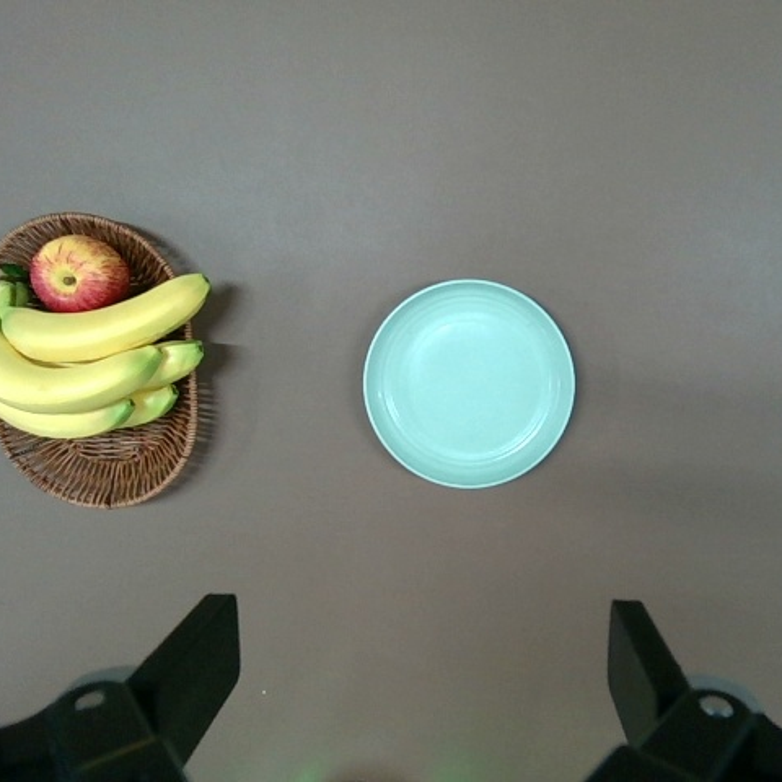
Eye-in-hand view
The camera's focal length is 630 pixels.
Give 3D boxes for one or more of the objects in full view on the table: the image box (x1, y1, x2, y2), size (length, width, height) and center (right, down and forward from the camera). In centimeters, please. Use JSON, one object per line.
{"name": "turquoise plate", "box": [363, 280, 575, 489], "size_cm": [19.4, 19.3, 1.9], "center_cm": [7.5, -0.6, 60.5]}

